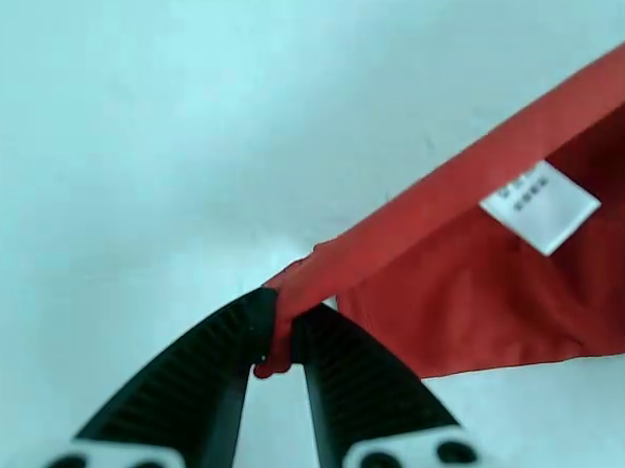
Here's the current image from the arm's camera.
The point at x=72, y=96 is at a depth of 37.5 cm.
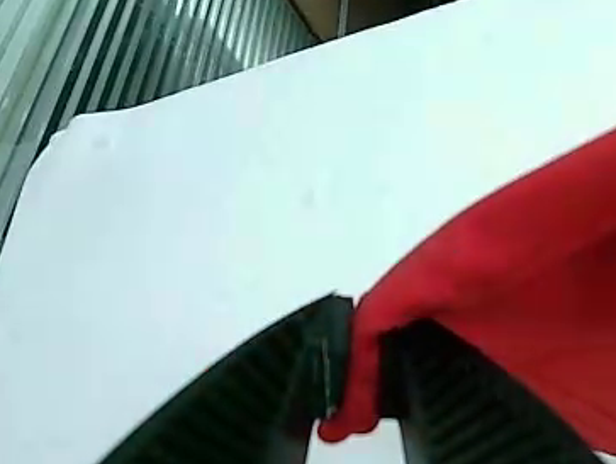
The point at x=574, y=211 is at a depth of 12.1 cm.
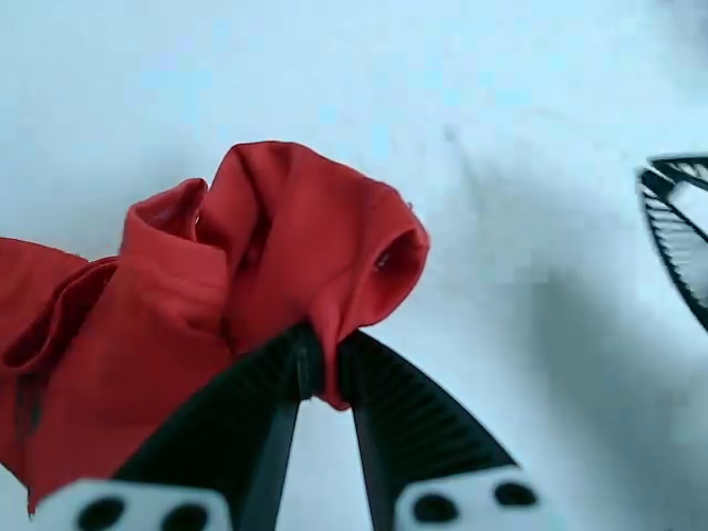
The point at x=656, y=344 is at a depth of 25.7 cm.
